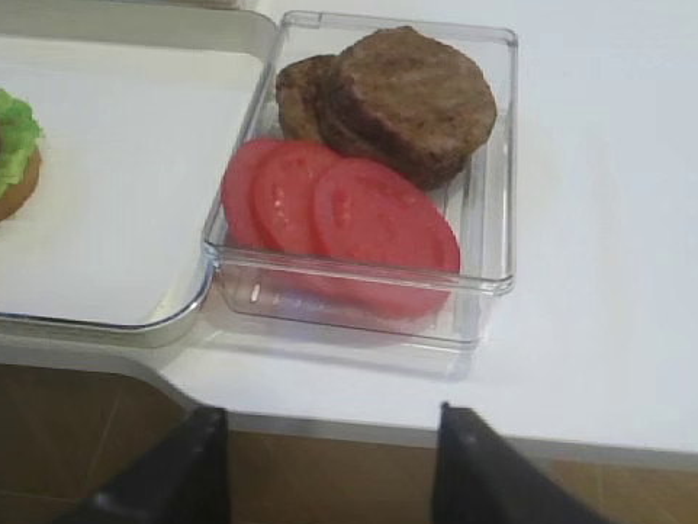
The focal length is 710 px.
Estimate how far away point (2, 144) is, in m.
0.374
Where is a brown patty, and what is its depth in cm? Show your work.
Location: (404, 89)
Opposite edges: (337, 60), (488, 135)
Size in pixels = √((488 - 337)² + (135 - 60)²) = 169 px
Actual size ≈ 8.7 cm
Distance = focal length · actual size / size in pixels = 710 · 8.7 / 169 = 36.6 cm
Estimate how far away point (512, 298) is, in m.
0.349
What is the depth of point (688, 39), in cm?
48.7
